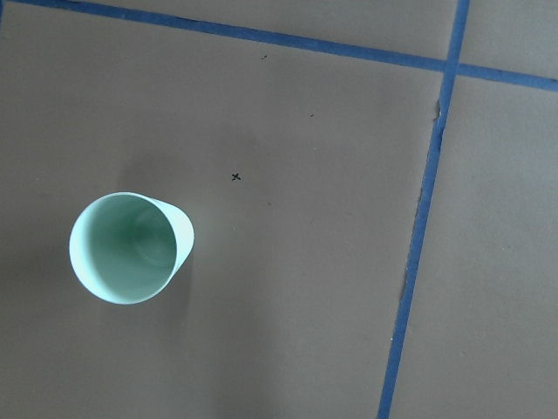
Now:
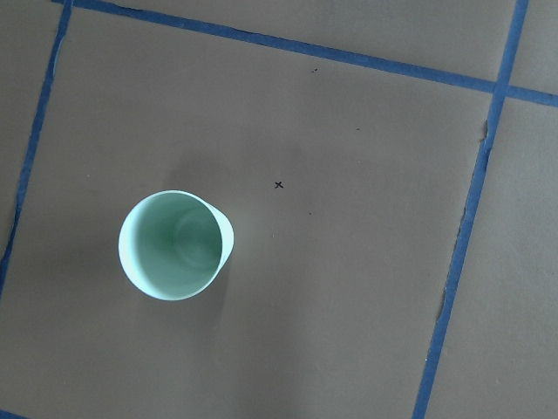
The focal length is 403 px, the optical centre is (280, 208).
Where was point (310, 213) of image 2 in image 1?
[270, 203]
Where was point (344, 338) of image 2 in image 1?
[311, 324]
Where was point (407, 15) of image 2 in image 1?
out of view
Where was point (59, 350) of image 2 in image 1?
[23, 360]
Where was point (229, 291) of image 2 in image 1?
[193, 288]
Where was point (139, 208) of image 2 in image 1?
[88, 211]
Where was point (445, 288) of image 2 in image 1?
[406, 268]
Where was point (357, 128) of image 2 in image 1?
[311, 114]
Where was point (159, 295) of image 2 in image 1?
[116, 299]
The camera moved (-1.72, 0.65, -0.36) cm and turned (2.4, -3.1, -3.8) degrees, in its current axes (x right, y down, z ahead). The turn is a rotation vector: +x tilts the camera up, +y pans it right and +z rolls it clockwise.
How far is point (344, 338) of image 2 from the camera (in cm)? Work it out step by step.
In image 1: (311, 324)
Lens distortion: small
Without the rotation = (311, 324) rotated by (-2.4, 3.1, 3.8) degrees = (325, 346)
Parallax in x = 325 − 344 = -19 px
Pixels from centre = 325 − 280 = 45 px
Depth = (focal length × move right − pixels from centre × move ahead) ÷ parallax = (403 × (-1.72) − 45 × (-0.36)) ÷ (-19) = (-693.16 − (-16.2)) ÷ (-19) = -676.96 ÷ (-19) = 35.6 cm
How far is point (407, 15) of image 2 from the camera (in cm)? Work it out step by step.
In image 1: out of view, so can't triangulate
Depth by eye ≈ 34.9 cm
